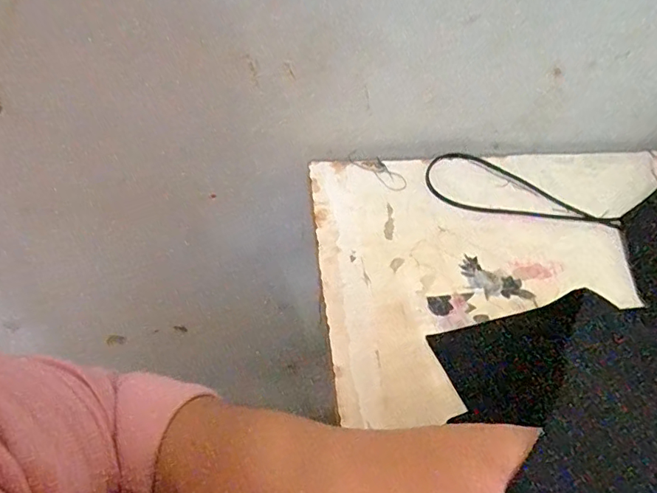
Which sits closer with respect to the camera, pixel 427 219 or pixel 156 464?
pixel 156 464

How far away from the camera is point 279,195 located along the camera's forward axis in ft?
1.77

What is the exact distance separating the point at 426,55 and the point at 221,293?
0.37 metres

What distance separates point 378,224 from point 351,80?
0.429 feet

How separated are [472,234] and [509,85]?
0.468ft

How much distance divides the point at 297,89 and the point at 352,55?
0.06 m

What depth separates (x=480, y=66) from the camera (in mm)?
445

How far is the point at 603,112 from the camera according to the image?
1.610 feet

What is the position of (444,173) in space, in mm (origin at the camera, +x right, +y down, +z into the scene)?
(113, -71, 487)

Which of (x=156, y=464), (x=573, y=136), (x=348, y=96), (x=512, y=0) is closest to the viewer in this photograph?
(x=156, y=464)

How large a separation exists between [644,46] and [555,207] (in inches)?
6.18

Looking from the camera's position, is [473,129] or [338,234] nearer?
[338,234]

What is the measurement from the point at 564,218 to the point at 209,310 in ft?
1.42

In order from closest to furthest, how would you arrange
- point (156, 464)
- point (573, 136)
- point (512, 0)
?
point (156, 464)
point (512, 0)
point (573, 136)

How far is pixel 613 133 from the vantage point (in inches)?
20.19

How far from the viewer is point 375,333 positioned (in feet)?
1.26

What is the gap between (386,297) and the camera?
0.41m

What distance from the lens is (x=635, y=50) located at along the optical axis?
1.453ft

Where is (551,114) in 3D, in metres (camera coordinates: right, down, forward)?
(0.216, -0.128, 0.487)

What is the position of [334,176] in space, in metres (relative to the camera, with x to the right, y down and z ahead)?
(0.006, -0.067, 0.480)

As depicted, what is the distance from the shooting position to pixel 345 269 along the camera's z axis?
41.8 centimetres

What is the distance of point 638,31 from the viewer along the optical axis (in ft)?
1.40
